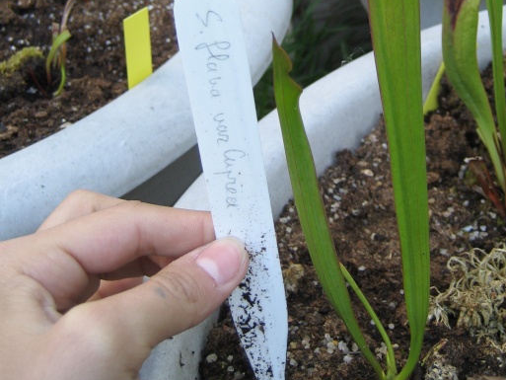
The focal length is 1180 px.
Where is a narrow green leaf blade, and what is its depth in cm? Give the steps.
Pixel: (311, 198)
Edges: (275, 38), (379, 376)
Size in pixels = sqrt((379 - 275)^2 + (376 - 38)^2) = 354 px
True size ≈ 11.0 cm
Depth = focal length * true size / size in pixels = 1180 * 11.0 / 354 = 36.7 cm
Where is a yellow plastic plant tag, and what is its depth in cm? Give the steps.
Pixel: (137, 46)
Edges: (136, 84), (137, 11)
Size in pixels = sqrt((137 - 136)^2 + (84 - 11)^2) = 73 px
True size ≈ 3.4 cm
Depth = focal length * true size / size in pixels = 1180 * 3.4 / 73 = 55.0 cm
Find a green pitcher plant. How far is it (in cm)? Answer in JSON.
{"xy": [397, 68], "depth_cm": 34.2}
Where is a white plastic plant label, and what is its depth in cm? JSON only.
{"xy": [236, 172], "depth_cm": 37.7}
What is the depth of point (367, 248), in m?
0.48
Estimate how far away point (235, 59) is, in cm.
35.9
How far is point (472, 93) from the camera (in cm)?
47.6
